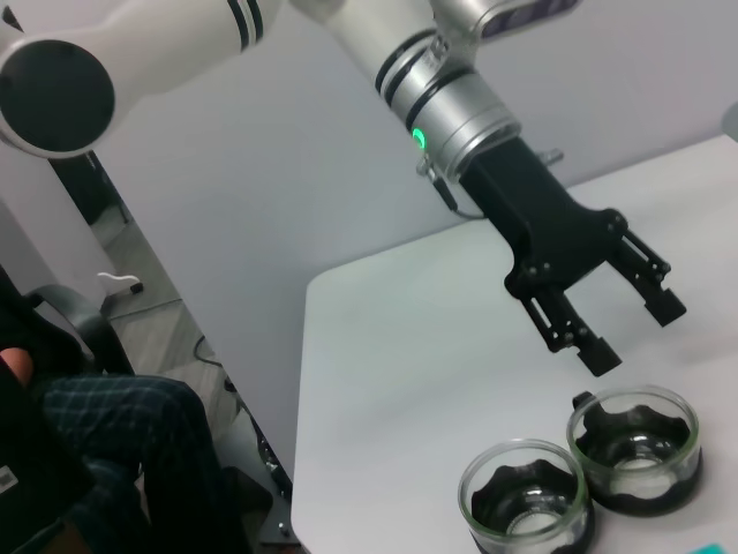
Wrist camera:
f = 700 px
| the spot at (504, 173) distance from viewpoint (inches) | 18.0 |
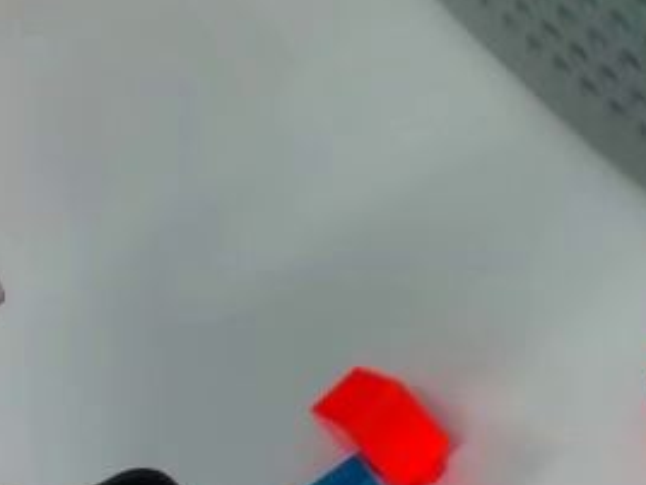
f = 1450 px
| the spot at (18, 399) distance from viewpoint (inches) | 15.0 |
